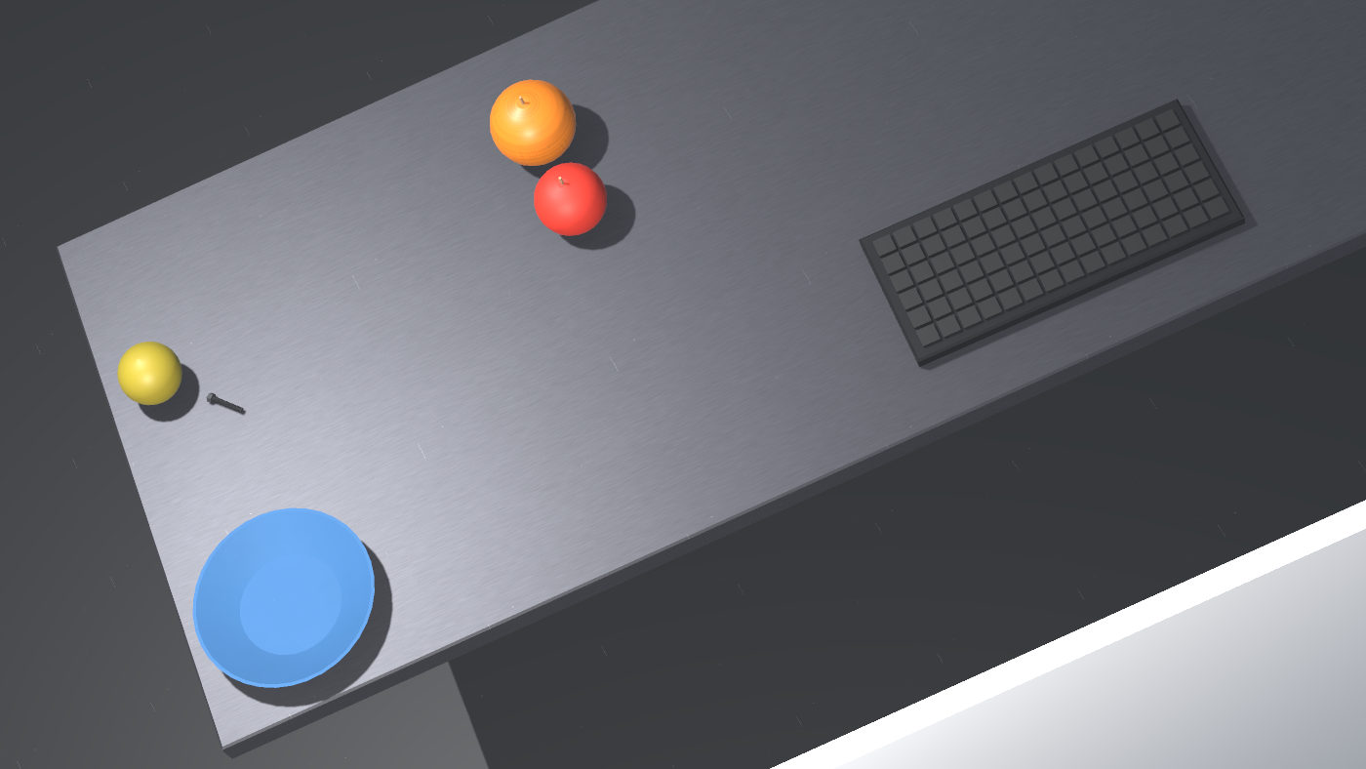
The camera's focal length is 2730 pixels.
Distance, the plate at pixel [283, 597] to the ball at pixel [149, 373]?
about 0.24 m
Distance from point [541, 103] to the bolt at pixel [222, 402]?
about 0.39 m
If I drew a straight line from point [1166, 225] to the keyboard at pixel [1050, 232], how long would it be?
about 0.10 m
How far into the scene is the ball at pixel [149, 373], counting from the camera?
about 2.40 m
